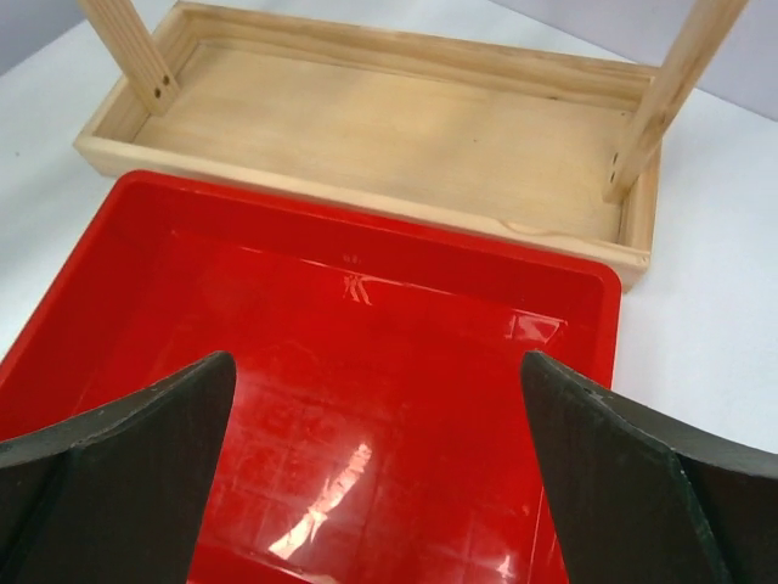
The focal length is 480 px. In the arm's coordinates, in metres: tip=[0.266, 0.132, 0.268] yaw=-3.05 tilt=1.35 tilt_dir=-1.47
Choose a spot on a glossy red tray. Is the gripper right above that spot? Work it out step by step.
Glossy red tray: at (377, 462)
Spot straight below the gripper: (396, 470)
Offset right in the image ≈ -0.016 m
Offset up in the image ≈ 0.005 m
Image right, in the arm's axes = (cos(yaw), sin(yaw)) = (cos(-3.05), sin(-3.05)) = (-0.996, -0.091)
Image up, in the arm's axes = (-sin(yaw), cos(yaw)) = (0.091, -0.996)
Move = offset right × image right + offset up × image up = -0.016 × (-0.996, -0.091) + 0.005 × (0.091, -0.996) = (0.016, -0.004) m
New position = tip + move = (0.266, 0.132) + (0.016, -0.004) = (0.282, 0.128) m
Distance to move = √(0.016² + (-0.004)²) = 0.016 m
Lined up (within 0.02 m)? 0.016 < 0.02, so yes
